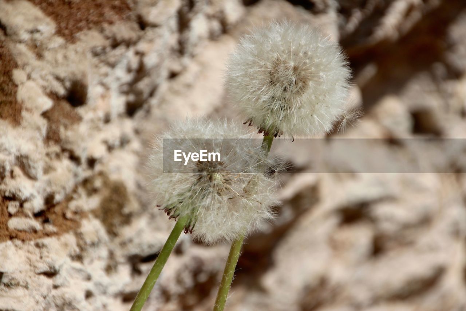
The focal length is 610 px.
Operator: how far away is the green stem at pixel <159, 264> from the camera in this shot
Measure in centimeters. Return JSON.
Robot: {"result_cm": 19.4}
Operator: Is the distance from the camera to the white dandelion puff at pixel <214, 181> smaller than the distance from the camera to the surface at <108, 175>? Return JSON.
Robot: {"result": true}
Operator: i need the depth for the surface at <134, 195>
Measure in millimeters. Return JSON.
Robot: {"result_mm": 264}
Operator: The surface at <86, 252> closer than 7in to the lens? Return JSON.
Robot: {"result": false}
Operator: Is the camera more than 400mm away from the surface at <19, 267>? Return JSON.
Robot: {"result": false}
